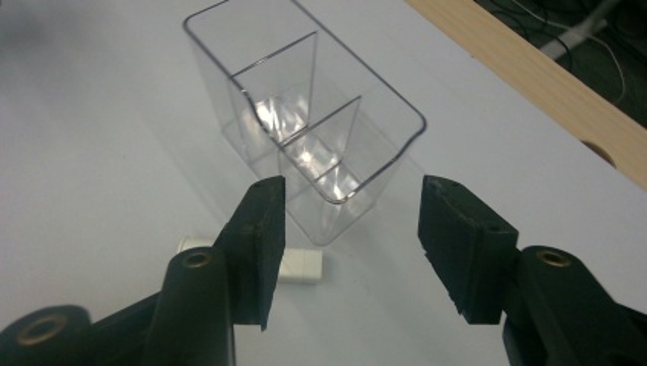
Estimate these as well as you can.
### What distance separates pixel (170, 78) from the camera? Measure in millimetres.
Around 289 millimetres.

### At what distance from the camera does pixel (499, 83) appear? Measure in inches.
Somewhere near 12.4 inches.

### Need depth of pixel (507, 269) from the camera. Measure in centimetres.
7.2 centimetres, roughly.

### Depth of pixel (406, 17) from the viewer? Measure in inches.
Close to 13.5 inches.

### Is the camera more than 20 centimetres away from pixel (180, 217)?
Yes.

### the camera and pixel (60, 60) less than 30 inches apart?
Yes.

